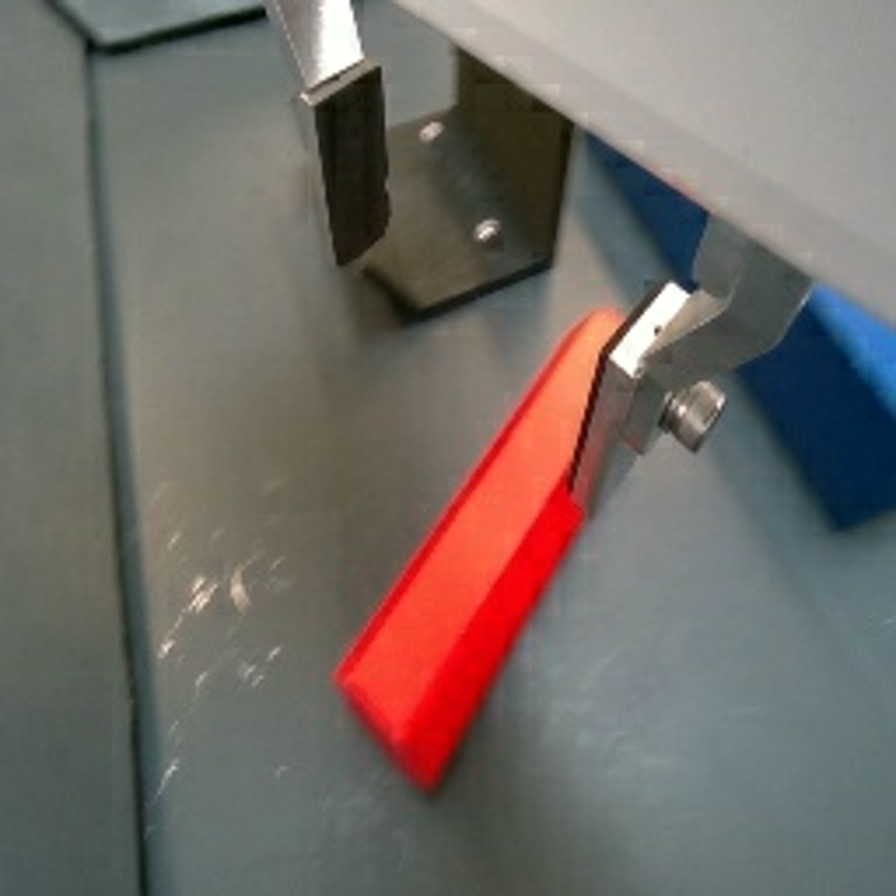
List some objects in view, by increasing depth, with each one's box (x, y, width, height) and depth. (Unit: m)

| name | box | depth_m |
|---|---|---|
| red block | [336, 312, 287, 476] | 0.161 |
| blue block | [592, 140, 304, 388] | 0.210 |
| black metal bracket | [360, 52, 214, 263] | 0.309 |

